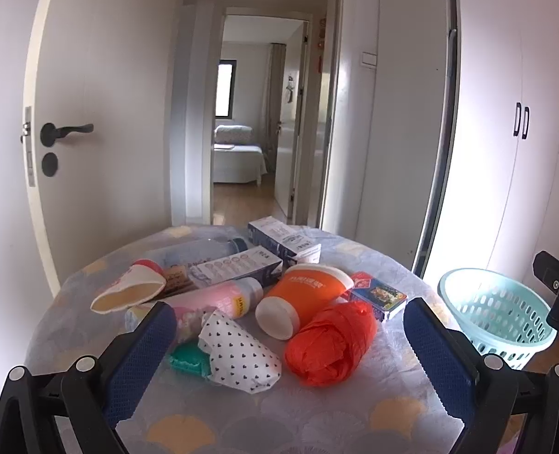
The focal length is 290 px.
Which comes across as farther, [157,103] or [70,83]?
[157,103]

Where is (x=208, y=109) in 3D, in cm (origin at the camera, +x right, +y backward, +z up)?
(-61.9, -223.7, 100.6)

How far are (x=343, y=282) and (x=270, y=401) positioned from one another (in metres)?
0.177

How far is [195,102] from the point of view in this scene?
2.189m

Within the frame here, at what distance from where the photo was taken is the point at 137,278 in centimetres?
26.0

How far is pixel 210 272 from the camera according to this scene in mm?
361

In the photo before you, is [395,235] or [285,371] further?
[395,235]

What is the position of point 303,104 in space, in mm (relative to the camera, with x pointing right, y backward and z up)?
(210, -2367, 1098)

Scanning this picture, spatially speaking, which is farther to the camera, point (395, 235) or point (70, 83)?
point (395, 235)

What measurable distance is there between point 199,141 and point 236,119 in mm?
3098

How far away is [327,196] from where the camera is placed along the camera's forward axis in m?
1.331

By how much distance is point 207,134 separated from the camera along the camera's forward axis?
2.317m

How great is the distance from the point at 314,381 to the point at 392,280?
0.251m

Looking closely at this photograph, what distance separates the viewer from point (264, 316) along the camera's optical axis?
1.006 feet

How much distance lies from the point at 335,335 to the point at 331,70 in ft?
4.135

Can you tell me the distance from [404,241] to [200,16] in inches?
94.02

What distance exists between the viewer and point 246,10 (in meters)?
2.034

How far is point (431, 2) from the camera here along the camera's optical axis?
62.2 centimetres

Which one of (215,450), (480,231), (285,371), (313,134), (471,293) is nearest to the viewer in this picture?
(215,450)

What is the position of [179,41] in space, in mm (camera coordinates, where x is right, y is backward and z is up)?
(-879, -1945, 1584)

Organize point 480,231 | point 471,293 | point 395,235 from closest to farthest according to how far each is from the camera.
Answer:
point 471,293 < point 480,231 < point 395,235

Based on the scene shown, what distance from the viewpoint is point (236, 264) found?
38.8cm

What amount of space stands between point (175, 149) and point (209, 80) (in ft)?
2.206
